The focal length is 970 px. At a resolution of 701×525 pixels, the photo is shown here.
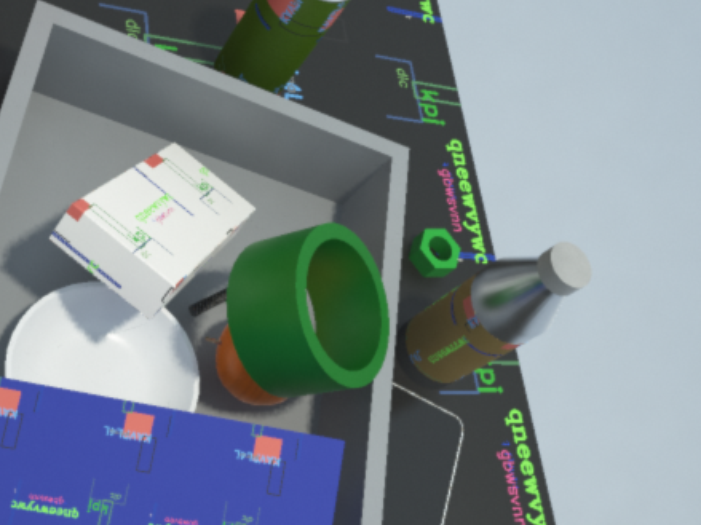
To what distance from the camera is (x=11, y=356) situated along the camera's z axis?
1.726 feet

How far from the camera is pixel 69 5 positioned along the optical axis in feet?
2.222

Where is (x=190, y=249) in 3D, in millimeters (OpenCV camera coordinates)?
(-91, -7, 547)

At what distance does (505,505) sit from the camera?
679 mm

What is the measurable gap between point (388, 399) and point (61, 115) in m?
0.285

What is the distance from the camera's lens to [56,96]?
2.079 feet

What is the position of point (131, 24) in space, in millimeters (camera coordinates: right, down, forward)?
(-159, -172, 696)

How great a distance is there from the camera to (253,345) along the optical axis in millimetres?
525

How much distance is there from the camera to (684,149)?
8.034 feet

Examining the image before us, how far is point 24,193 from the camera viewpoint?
59.8 centimetres

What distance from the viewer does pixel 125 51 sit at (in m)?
0.591
